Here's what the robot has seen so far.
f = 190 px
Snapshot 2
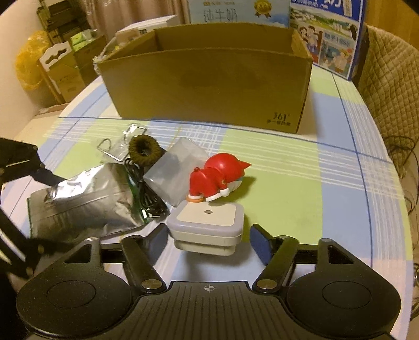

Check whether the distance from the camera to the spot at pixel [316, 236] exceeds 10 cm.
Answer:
Yes
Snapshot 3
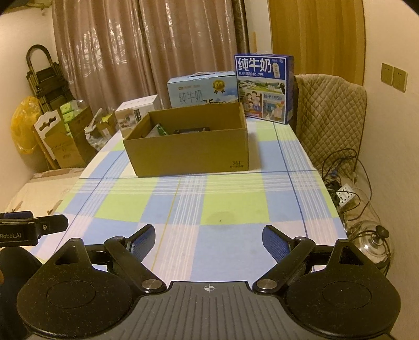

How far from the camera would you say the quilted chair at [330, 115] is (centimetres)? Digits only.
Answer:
75.9
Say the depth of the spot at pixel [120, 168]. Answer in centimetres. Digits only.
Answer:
63.1
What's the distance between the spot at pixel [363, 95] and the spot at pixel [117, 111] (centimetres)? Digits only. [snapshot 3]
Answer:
116.3
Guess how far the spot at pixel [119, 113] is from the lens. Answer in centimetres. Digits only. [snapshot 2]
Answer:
34.7
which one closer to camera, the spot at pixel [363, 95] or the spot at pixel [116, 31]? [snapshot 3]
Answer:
spot at pixel [363, 95]
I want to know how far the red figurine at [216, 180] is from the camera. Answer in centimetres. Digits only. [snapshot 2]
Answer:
19.2
